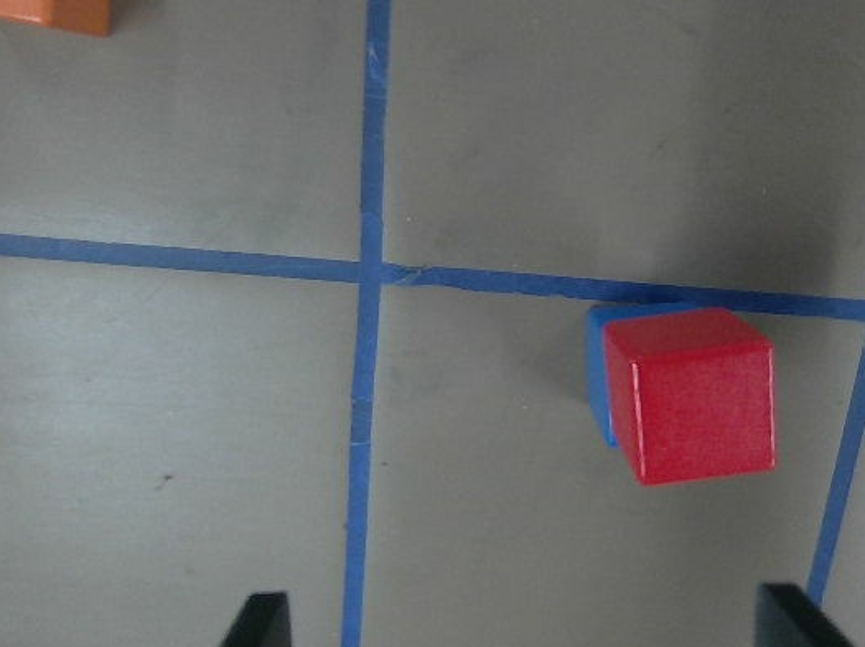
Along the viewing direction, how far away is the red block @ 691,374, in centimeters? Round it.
about 26 centimeters

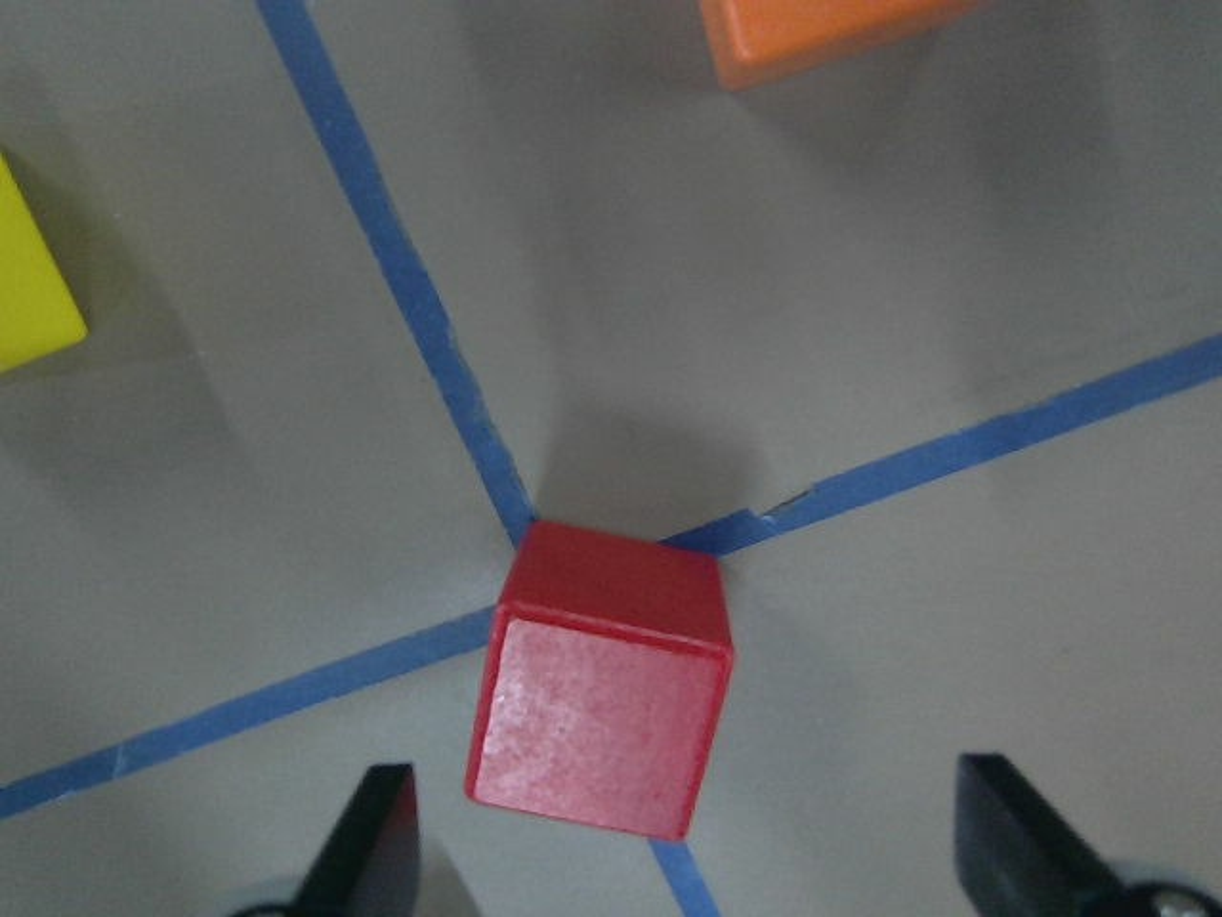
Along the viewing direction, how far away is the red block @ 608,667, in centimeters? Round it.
about 18 centimeters

